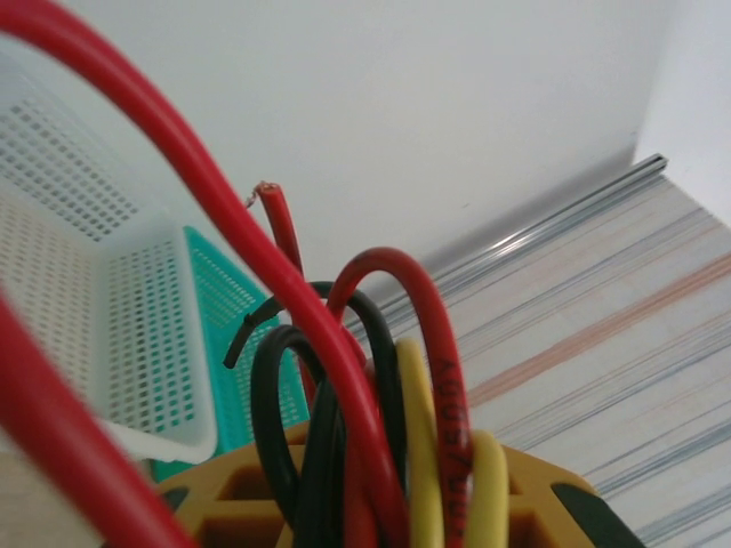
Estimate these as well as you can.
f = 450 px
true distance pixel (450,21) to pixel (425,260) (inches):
20.3
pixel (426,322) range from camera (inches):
2.8
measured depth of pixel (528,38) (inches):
26.9
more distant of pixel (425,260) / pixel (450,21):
pixel (425,260)
